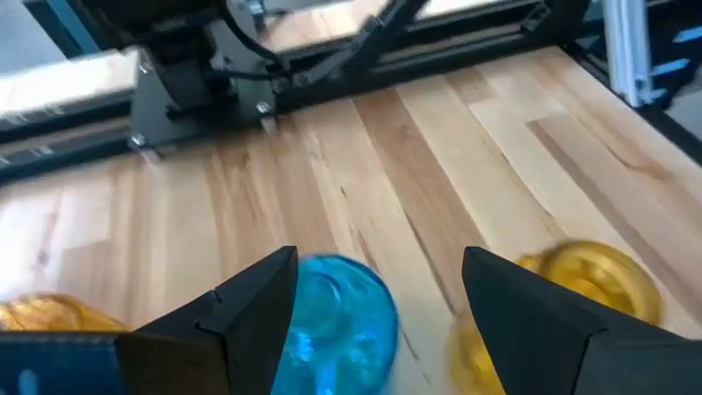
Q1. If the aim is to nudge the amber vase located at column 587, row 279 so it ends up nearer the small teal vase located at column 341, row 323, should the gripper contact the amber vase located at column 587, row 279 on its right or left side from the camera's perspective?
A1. right

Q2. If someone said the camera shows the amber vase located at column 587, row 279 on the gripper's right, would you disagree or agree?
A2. agree

